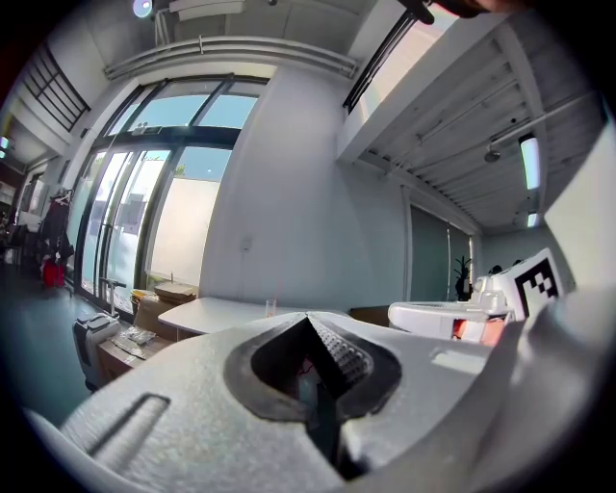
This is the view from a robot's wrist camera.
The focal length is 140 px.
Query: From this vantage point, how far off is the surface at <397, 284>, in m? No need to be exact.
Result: It's about 1.65 meters away.
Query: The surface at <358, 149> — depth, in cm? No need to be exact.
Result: That's 139 centimeters.
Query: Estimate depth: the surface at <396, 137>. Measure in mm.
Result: The surface at <396, 137> sits about 1372 millimeters away.
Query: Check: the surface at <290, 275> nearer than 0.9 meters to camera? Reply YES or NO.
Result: NO
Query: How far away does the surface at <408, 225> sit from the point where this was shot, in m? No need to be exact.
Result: Depth: 1.80 meters.
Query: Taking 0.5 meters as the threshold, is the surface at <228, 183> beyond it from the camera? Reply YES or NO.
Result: YES
